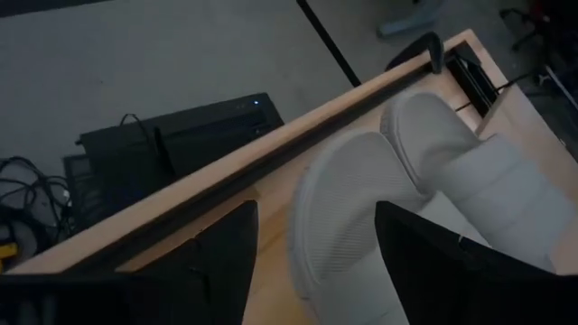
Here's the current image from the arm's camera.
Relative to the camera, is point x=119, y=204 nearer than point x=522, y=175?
no
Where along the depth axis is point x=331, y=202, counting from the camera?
155 millimetres
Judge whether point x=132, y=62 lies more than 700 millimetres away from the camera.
yes
